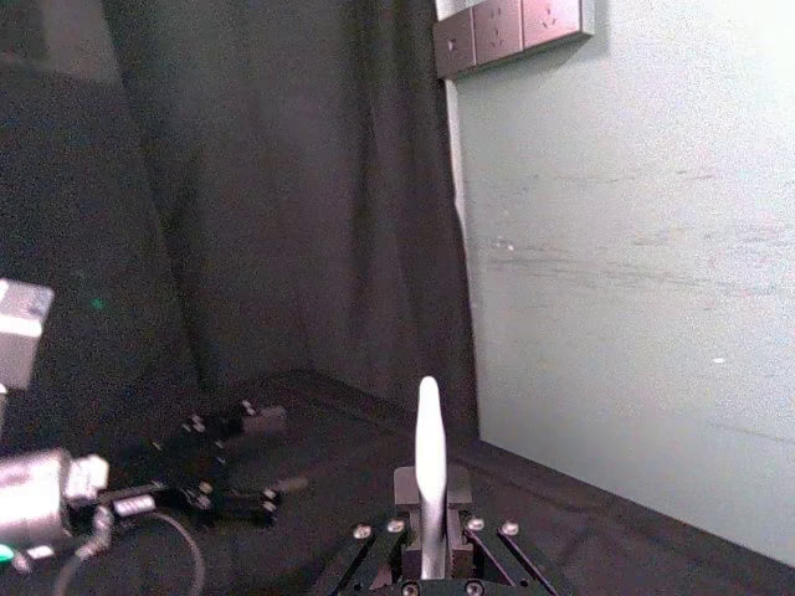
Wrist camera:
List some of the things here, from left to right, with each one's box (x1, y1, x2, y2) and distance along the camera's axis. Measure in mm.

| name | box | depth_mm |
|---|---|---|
| black curtain | [106, 0, 476, 432] | 781 |
| wall power socket | [472, 0, 523, 65] | 707 |

